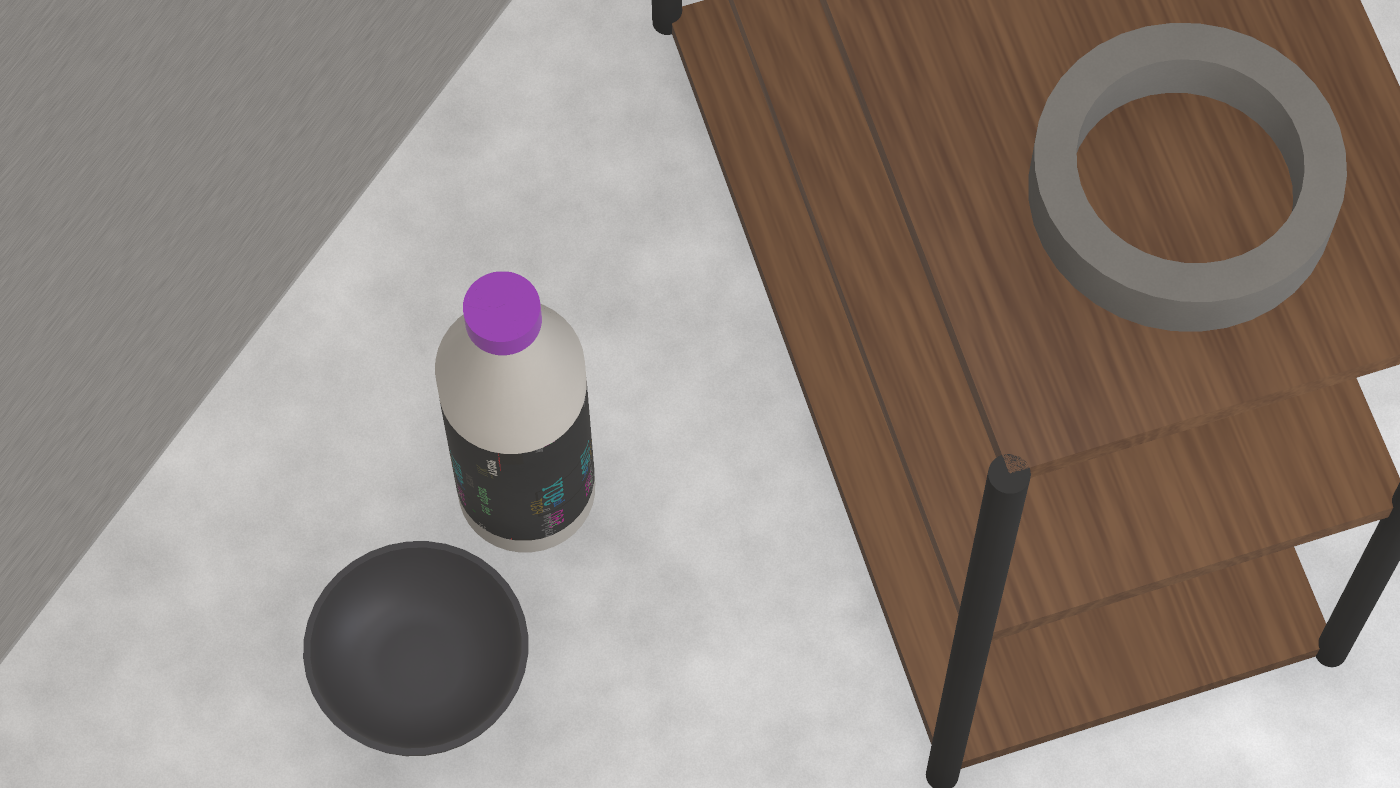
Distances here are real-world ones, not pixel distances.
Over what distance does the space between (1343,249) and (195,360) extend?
4.038ft

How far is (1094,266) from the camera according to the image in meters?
1.116

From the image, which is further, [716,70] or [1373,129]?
[716,70]

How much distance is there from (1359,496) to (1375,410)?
0.216 meters

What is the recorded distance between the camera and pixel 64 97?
7.615 feet

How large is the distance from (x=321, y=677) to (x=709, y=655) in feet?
0.544

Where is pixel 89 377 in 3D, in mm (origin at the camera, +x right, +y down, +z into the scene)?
(-403, -11, 2240)

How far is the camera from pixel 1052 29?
117.8 cm

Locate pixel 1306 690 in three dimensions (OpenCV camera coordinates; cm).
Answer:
(25.9, 12.7, 145.0)

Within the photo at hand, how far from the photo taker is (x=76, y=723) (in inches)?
56.93

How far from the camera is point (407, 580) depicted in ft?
4.782

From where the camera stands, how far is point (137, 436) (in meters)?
2.224

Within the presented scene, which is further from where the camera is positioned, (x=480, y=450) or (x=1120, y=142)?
(x=480, y=450)

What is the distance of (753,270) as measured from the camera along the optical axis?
1.527 meters

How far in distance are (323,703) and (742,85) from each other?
350mm

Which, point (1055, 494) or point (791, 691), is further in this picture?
point (791, 691)

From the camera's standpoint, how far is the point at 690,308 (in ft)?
4.987

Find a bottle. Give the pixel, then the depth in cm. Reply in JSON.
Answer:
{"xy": [516, 416], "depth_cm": 134.4}
